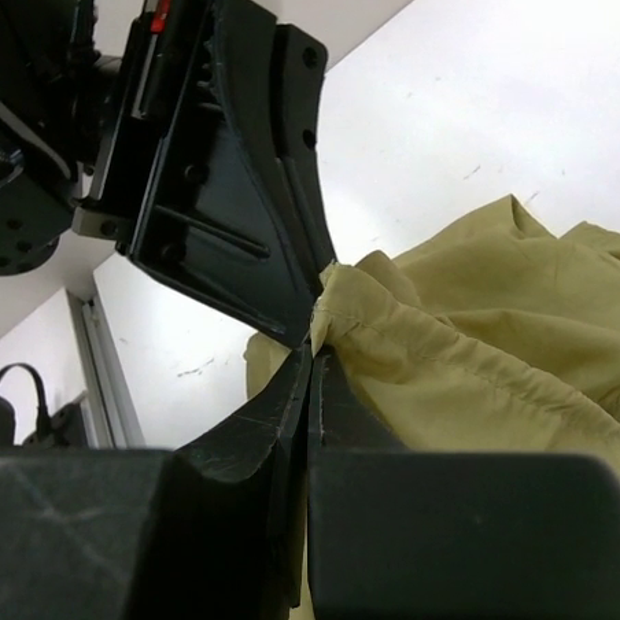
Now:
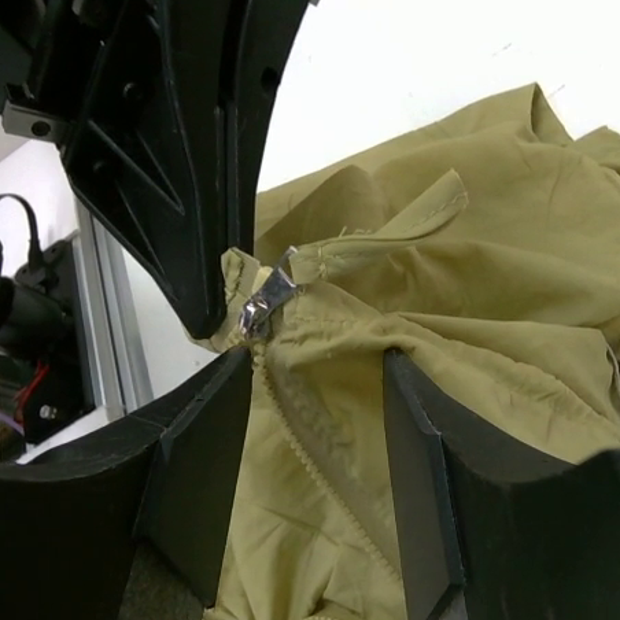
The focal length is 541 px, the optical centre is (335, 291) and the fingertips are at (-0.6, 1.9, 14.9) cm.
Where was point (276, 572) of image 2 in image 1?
out of view
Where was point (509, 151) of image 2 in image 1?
[507, 246]
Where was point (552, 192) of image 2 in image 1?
[555, 278]
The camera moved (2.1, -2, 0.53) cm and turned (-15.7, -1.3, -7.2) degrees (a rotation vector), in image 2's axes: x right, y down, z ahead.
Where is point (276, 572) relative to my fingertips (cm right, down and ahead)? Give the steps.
In image 1: out of view, so can't triangulate
Estimated depth ≈ 27.3 cm
Right of the camera ≈ -3.0 cm
Down from the camera ≈ 14.4 cm
From the fingertips = (right, down, depth) - fingertips = (-3.0, 14.4, 27.3) - (-0.6, 1.9, 14.9) = (-2.4, 12.5, 12.4) cm
If I closed now, would that point be between the fingertips? no
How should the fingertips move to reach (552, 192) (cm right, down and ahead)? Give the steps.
In image 1: (555, 278)
Lens distortion: small
Corrected for the turn = (555, 278) rotated by (15.7, 1.3, 7.2) degrees = (588, 155)
Shift in y = 155 - 192 = -37 px
Pixels from centre = 155 - 291 = -136 px
Depth = (focal length × move down - pixels from centre × move ahead) / shift = (541 × (-2) - (-136) × 0.53) / (-37) = (-1082 - (-72.08)) / (-37) = -1009.92 / (-37) = 27.3 cm
Right of the camera = (x - centre x) × depth / focal length = (552 - 335) × 27.3 / 541 = 11.0 cm
Down from the camera = (y - centre y) × depth / focal length = (192 - 291) × 27.3 / 541 = -5.0 cm
From the fingertips = (right, down, depth) - fingertips = (11.0, -5.0, 27.3) - (-0.6, 1.9, 14.9) = (11.6, -6.9, 12.4) cm
If I closed now, would that point be between the fingertips? no
